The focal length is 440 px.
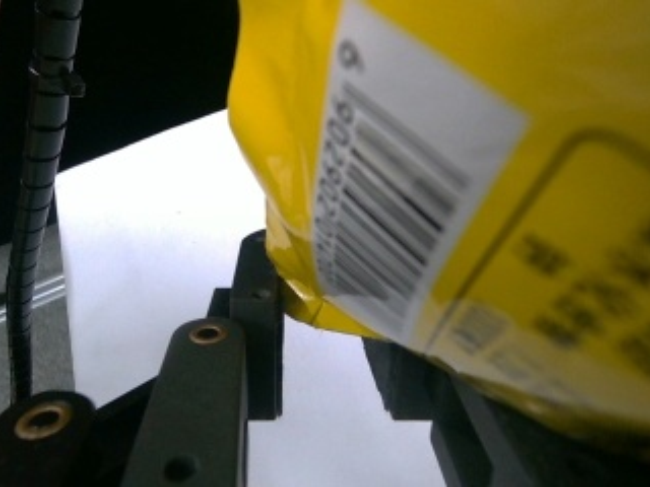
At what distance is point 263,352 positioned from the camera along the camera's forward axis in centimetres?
8.1

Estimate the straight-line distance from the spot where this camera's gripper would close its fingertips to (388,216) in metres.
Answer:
0.058

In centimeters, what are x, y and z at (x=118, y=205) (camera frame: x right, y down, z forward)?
(-15.4, -2.8, 31.6)

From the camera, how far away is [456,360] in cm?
6.5

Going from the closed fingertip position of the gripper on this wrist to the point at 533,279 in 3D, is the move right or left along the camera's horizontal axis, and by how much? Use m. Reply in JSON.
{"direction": "right", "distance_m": 0.023}

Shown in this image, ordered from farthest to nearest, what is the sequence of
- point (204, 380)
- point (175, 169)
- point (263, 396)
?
point (175, 169) → point (263, 396) → point (204, 380)

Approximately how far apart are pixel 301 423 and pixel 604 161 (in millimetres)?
190

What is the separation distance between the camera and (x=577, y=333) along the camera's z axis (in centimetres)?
4.8

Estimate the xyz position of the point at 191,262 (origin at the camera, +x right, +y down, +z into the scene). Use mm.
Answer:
(-84, 12, 272)

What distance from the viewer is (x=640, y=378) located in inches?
1.81

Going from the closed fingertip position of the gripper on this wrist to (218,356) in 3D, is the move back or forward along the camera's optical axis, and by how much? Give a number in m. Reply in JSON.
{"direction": "back", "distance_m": 0.045}

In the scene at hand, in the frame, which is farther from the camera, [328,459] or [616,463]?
[328,459]

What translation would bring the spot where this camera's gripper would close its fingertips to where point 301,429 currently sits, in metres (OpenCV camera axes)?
(-0.010, 0.078, 0.087)

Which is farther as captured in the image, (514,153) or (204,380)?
(204,380)

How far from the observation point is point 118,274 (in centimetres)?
27.2

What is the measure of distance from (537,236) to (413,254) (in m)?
0.016

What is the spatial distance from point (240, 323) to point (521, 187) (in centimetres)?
5.5

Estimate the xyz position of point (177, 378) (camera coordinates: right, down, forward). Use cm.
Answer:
(-2.2, 2.0, 6.3)

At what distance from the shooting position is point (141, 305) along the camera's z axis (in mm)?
254

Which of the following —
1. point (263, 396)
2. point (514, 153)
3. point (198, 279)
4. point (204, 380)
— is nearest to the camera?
point (514, 153)

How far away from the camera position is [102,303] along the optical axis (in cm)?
25.8

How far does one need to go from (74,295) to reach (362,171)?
0.884 ft

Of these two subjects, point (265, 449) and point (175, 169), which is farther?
point (175, 169)

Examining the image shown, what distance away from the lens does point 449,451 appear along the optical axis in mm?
76

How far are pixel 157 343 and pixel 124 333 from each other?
23 millimetres

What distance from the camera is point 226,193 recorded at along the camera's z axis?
31.1 centimetres

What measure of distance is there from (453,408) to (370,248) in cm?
3.5
